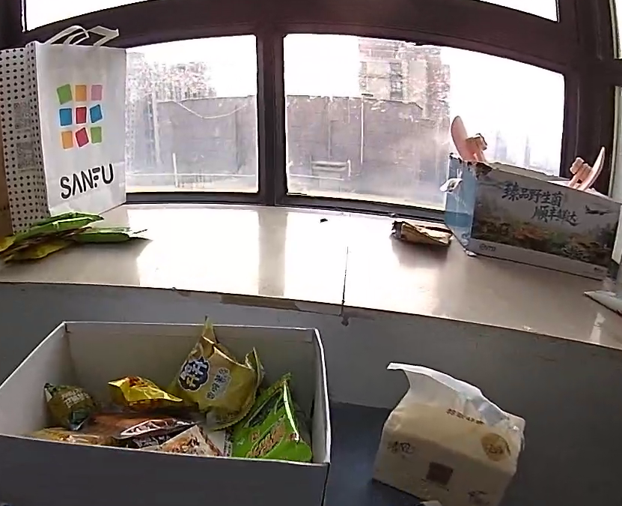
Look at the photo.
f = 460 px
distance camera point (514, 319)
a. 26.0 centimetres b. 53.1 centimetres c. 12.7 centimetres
b
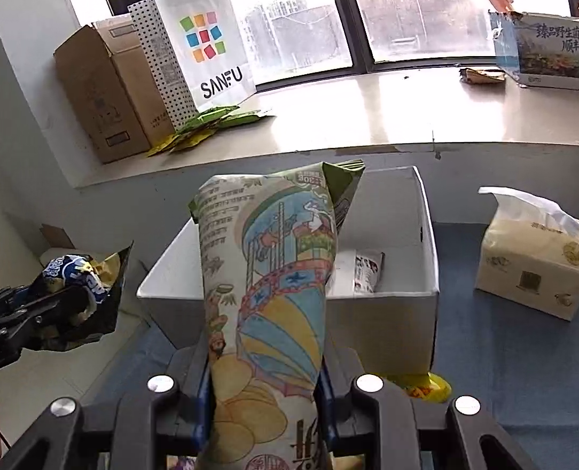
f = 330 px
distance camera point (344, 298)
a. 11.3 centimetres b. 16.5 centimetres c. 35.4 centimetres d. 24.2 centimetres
d
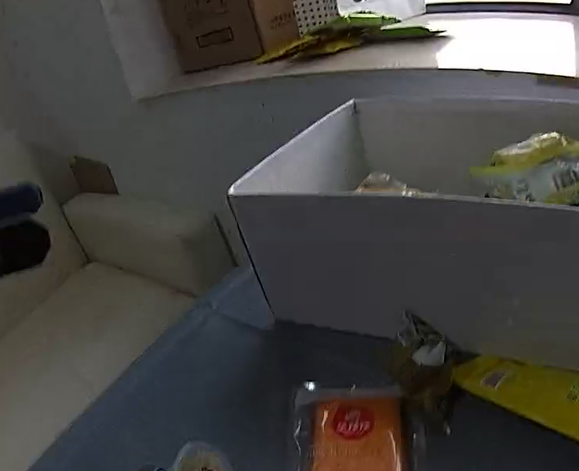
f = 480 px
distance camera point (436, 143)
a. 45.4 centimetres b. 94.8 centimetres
a
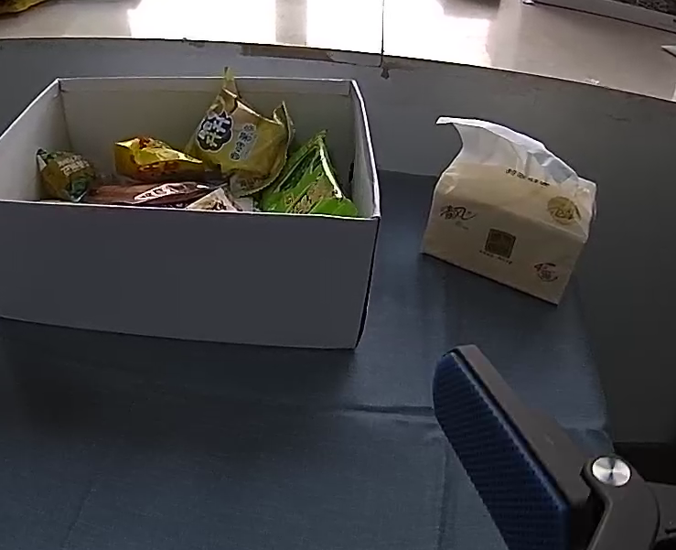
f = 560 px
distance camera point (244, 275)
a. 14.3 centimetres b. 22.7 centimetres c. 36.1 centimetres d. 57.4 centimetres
c
